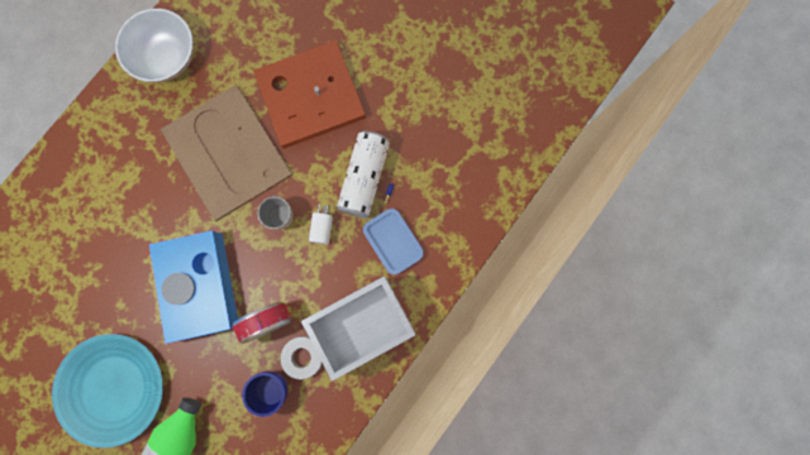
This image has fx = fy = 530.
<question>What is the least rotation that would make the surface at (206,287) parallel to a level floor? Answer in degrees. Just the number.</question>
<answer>0</answer>
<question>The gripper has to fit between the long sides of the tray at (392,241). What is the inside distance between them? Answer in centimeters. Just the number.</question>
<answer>5.3</answer>
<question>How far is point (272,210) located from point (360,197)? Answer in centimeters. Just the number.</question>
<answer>15.7</answer>
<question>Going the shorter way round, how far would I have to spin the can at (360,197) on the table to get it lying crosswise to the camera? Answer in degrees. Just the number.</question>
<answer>75</answer>
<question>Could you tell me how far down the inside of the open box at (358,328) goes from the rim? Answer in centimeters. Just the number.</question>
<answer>7.2</answer>
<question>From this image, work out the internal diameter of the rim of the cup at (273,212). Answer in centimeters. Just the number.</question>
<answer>4.8</answer>
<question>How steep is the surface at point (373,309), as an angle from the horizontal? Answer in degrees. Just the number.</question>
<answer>0</answer>
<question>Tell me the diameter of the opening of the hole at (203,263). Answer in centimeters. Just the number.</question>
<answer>3.6</answer>
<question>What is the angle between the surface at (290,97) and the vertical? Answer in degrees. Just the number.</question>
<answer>90</answer>
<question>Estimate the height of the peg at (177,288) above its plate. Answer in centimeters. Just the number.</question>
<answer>0.8</answer>
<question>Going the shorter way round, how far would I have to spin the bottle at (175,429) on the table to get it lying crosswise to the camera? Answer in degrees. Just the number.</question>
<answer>66</answer>
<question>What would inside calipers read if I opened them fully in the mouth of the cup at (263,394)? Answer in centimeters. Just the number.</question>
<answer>5.6</answer>
